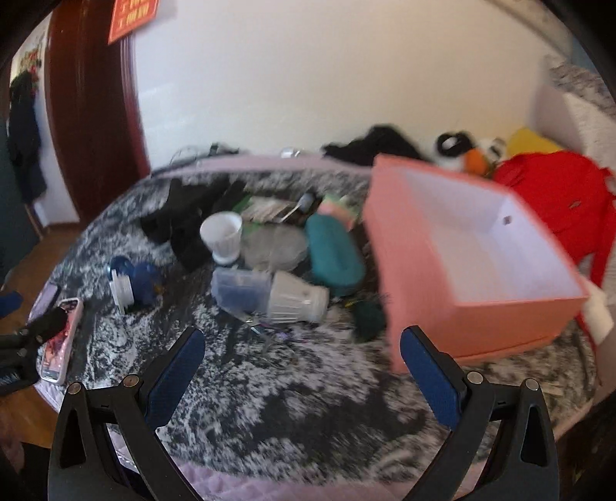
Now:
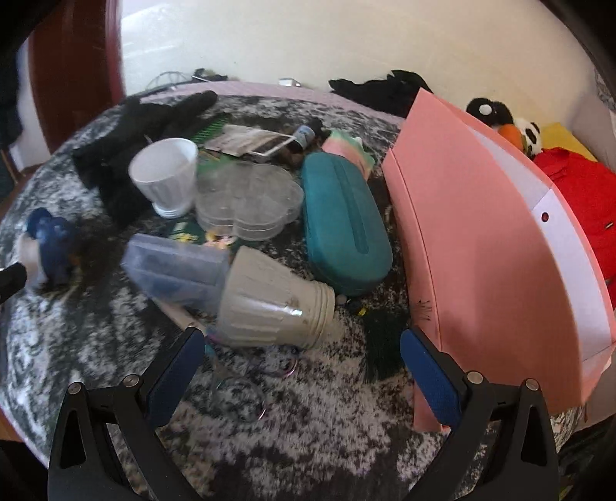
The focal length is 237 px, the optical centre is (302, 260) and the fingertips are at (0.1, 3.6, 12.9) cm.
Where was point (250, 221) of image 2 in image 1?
[277, 261]
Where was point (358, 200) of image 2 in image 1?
[342, 240]
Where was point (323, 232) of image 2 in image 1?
[321, 260]
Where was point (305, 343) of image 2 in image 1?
[315, 318]
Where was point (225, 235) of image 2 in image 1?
[264, 270]
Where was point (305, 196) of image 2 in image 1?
[309, 243]
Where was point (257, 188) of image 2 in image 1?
[279, 242]
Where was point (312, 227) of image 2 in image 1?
[314, 259]
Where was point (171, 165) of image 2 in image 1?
[227, 230]
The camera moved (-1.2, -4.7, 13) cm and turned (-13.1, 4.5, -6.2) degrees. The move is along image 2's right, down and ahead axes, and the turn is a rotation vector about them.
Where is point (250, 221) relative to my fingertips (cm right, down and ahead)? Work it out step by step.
Match in image 1: (277, 261)
Lens distortion: small
With the camera's turn undone = (277, 261) rotated by (13.1, -4.5, 6.2) degrees = (260, 202)
Shift in y = 202 - 221 = -19 px
Pixels from centre = 202 - 260 = -58 px
Depth = (focal length * move down - pixels from centre * move ahead) / shift = (237 * (-4.7) - (-58) * 13) / (-19) = (-1113.9 - (-754)) / (-19) = -359.9 / (-19) = 18.9 cm
Right of the camera: about -4.2 cm
Down from the camera: about -3.2 cm
From the fingertips = (right, down, depth) - fingertips = (-4.2, -3.2, 18.9) - (0.1, 3.6, 12.9) = (-4.3, -6.8, 6.0) cm
Is that point where the fingertips would close? no
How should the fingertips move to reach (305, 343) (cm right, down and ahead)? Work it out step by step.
Match in image 1: (315, 318)
Lens distortion: small
With the camera's turn undone = (315, 318) rotated by (13.1, -4.5, 6.2) degrees = (293, 263)
Shift in y = 263 - 343 = -80 px
Pixels from centre = 263 - 260 = 3 px
Depth = (focal length * move down - pixels from centre * move ahead) / shift = (237 * (-4.7) - 3 * 13) / (-80) = (-1113.9 - 39) / (-80) = -1152.9 / (-80) = 14.4 cm
Right of the camera: about 0.2 cm
Down from the camera: about 5.3 cm
From the fingertips = (right, down, depth) - fingertips = (0.2, 5.3, 14.4) - (0.1, 3.6, 12.9) = (0.1, 1.7, 1.5) cm
Is that point where the fingertips would close? no
